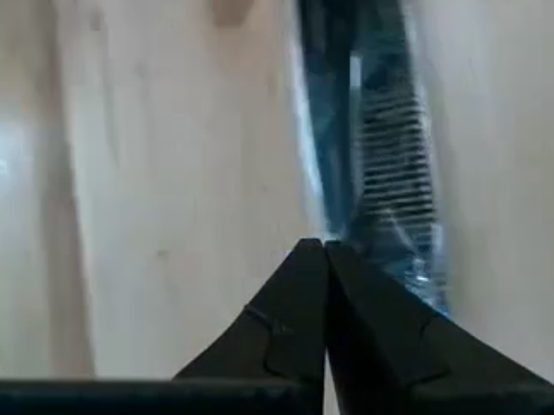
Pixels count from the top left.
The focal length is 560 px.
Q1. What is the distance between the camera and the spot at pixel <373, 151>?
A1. 144 mm

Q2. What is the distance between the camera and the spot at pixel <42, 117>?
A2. 187 mm

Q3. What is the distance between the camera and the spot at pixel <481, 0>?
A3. 136 mm

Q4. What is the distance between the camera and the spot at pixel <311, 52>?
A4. 150 mm

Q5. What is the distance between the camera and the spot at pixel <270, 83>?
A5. 157 mm

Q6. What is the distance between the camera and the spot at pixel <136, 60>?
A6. 173 mm

